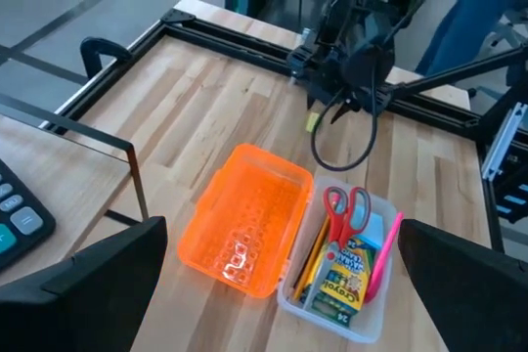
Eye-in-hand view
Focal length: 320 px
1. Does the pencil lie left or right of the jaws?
right
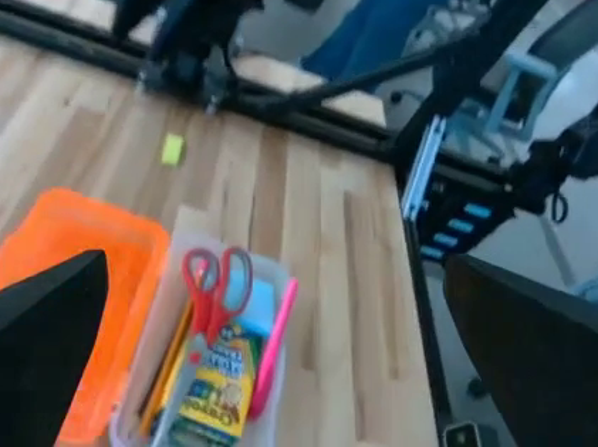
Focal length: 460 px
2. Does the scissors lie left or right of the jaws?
left
